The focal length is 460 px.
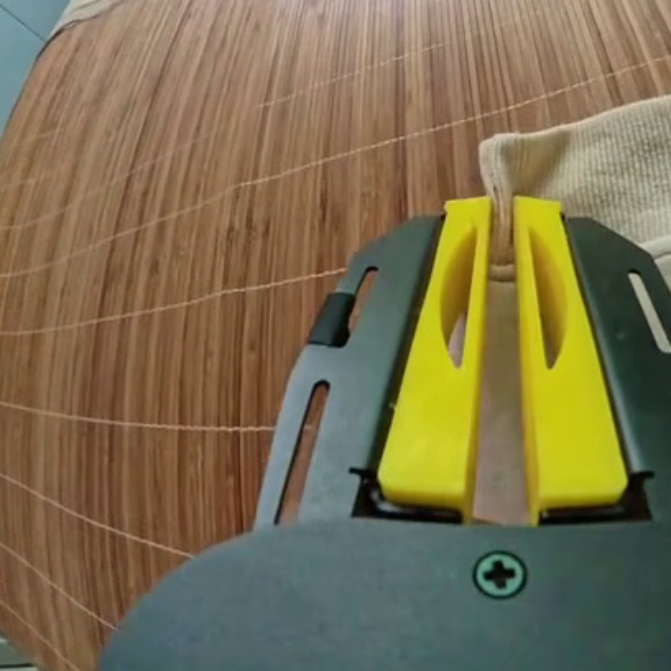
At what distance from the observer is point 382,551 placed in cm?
5.8

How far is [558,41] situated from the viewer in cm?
16.8

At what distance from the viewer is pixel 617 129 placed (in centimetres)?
13.7

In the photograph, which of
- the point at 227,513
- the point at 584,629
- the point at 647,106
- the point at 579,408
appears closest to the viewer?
the point at 584,629

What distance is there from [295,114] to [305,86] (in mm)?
20

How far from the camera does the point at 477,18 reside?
0.197m

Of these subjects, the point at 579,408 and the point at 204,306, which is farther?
the point at 204,306

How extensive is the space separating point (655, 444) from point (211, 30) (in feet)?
1.403

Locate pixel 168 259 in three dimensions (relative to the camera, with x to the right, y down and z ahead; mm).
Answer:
(-109, -44, 299)

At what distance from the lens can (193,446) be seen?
256mm

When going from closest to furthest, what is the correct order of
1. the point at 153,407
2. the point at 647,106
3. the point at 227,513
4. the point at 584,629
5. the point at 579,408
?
1. the point at 584,629
2. the point at 579,408
3. the point at 647,106
4. the point at 227,513
5. the point at 153,407

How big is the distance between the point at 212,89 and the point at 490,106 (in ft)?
0.738

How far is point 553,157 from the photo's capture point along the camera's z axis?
0.154 metres

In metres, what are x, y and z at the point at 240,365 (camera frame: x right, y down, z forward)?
(-0.048, 0.016, 0.242)

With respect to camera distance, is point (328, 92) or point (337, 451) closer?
point (337, 451)

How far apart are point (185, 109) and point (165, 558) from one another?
0.988ft

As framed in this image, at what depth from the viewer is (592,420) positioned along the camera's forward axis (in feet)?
0.224

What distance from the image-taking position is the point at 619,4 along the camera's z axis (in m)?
0.151

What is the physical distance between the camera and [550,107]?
0.167m

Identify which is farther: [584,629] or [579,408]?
[579,408]

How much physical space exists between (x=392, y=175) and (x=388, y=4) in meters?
0.127

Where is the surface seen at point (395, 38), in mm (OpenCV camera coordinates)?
(25, -165, 227)

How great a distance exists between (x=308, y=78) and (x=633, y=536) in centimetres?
28.2
